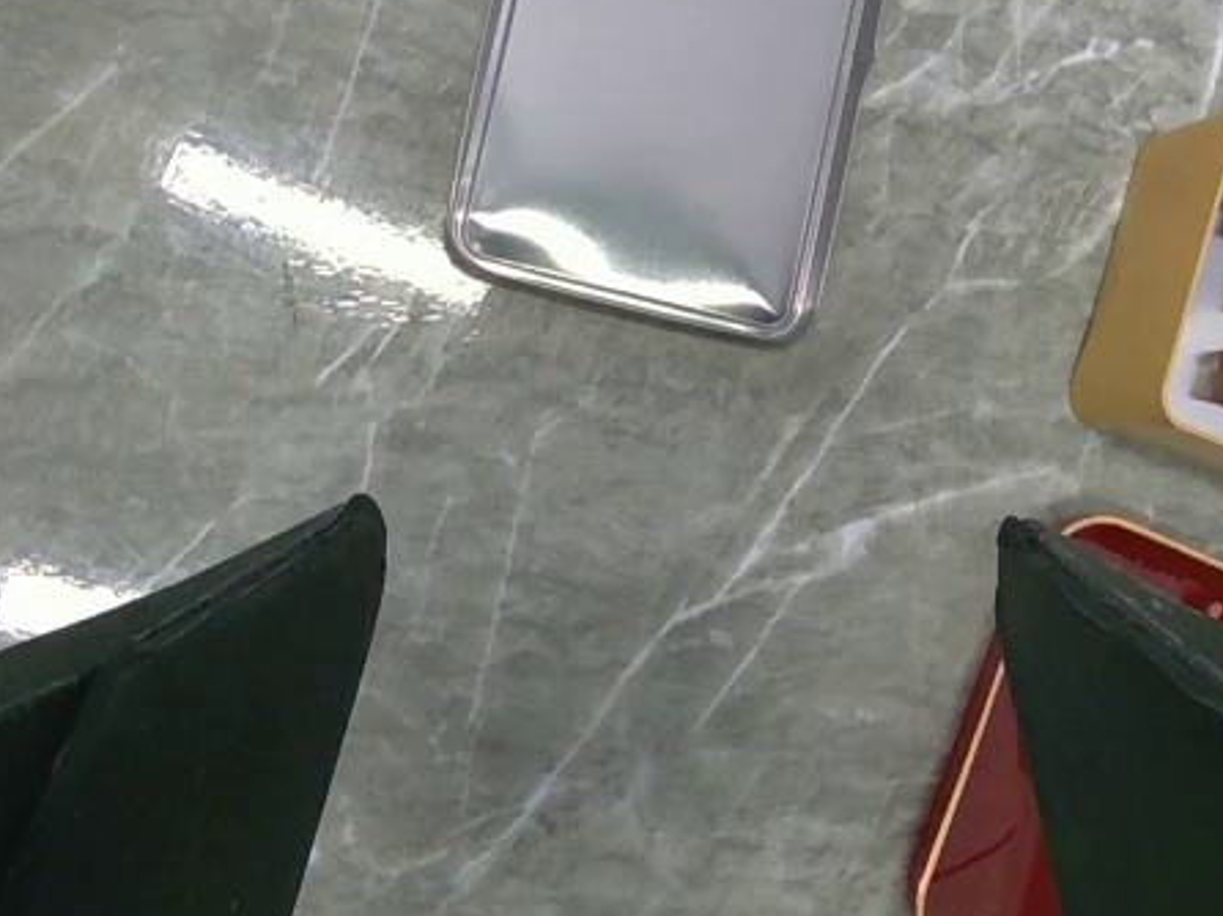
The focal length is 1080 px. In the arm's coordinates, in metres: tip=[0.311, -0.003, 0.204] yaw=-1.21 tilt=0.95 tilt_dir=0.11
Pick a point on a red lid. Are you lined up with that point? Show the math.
Red lid: pixel (1021, 895)
Where the gripper would land if lowered straight down: (511, 477)
Offset right in the image: about 0.182 m
Offset up in the image: about -0.151 m
Image right, in the arm's axes = (cos(yaw), sin(yaw)) = (cos(-1.21), sin(-1.21)) = (0.353, -0.936)
Image up, in the arm's axes = (-sin(yaw), cos(yaw)) = (0.936, 0.353)
Move = offset right * image right + offset up * image up = 0.182 * (0.353, -0.936) + (-0.151) * (0.936, 0.353) = (-0.077, -0.224) m
Target = tip + move = (0.311, -0.003) + (-0.077, -0.224) = (0.234, -0.227) m
Length of the move = sqrt((-0.077)^2 + (-0.224)^2) = 0.237 m
Lined up (within 0.02 m)? 0.237 >= 0.02, so no
